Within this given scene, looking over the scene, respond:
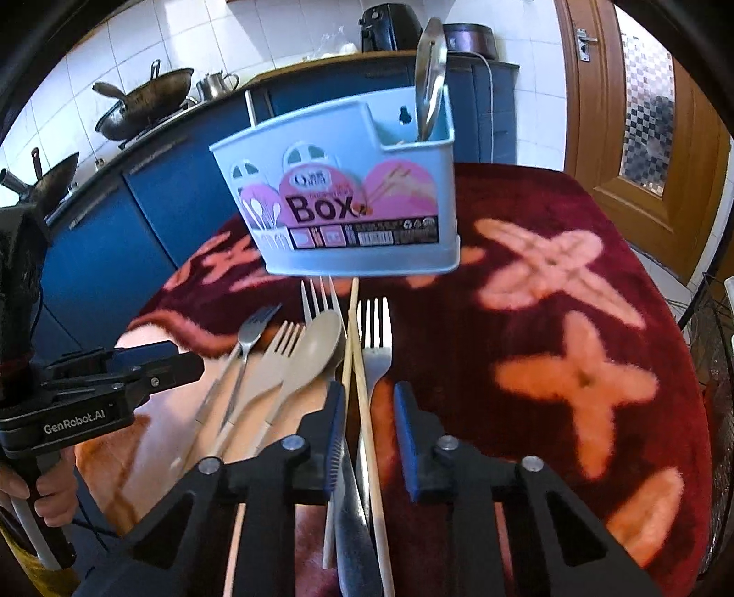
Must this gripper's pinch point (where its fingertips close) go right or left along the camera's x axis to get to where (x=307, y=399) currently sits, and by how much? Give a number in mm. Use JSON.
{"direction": "left", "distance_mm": 36}

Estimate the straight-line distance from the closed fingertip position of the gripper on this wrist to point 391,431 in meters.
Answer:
0.024

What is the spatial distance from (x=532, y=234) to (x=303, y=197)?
20.9cm

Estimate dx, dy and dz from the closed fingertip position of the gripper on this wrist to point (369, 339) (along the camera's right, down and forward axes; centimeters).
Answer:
(0.0, -2.4, 4.5)

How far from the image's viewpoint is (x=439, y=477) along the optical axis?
0.225ft

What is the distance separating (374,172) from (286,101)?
1.953ft

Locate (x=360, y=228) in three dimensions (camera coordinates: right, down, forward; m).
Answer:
(-0.006, -0.068, 0.205)

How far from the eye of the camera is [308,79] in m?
0.506

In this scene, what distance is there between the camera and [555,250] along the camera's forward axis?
208 millimetres

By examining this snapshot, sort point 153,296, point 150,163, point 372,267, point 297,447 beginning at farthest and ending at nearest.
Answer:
point 150,163 > point 153,296 > point 372,267 > point 297,447

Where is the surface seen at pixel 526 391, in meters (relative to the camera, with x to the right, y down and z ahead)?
(0.085, 0.039, 0.131)

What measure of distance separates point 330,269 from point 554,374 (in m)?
0.192

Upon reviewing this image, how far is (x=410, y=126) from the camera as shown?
7.30 inches

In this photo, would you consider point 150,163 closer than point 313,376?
No

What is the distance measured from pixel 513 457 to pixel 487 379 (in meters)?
0.047

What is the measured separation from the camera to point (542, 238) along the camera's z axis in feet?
0.727

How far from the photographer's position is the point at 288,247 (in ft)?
0.783

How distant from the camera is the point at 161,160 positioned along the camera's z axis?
1.373 ft

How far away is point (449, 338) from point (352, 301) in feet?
0.235

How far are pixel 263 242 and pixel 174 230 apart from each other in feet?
1.571

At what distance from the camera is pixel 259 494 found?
2.24 inches

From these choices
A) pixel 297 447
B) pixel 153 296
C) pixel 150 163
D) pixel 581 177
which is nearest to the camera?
pixel 297 447

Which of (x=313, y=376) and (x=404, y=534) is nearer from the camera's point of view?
(x=404, y=534)

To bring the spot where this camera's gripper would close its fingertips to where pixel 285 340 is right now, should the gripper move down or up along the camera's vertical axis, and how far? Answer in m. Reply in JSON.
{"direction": "up", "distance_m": 0.022}

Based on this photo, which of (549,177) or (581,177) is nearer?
(549,177)

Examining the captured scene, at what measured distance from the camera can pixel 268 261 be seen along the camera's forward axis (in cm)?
26.7

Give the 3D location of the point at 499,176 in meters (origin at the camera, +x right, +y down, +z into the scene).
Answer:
(0.188, -0.203, 0.332)
